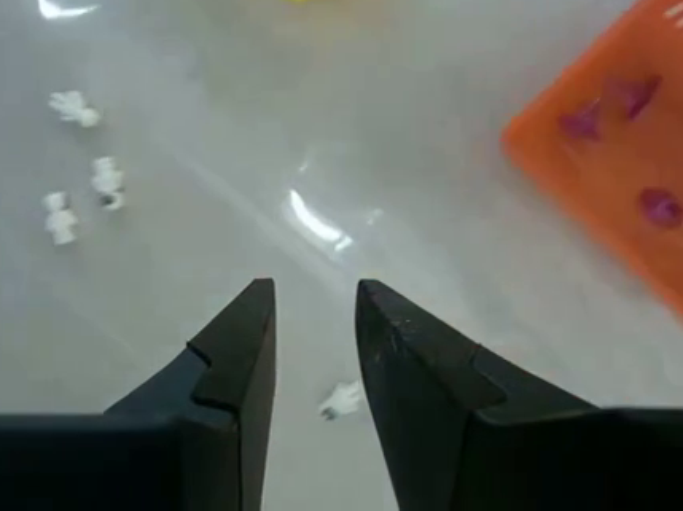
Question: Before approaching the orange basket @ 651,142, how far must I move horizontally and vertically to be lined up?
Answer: Just 0.183 m right and 0.002 m up.

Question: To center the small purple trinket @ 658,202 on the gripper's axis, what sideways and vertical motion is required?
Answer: You'd move 0.188 m right and 0.028 m down.

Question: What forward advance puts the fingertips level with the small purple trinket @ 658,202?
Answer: About 0.159 m along the axis.

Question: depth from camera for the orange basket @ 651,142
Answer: I'd estimate 0.265 m.

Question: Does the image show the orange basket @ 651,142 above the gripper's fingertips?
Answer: Yes.

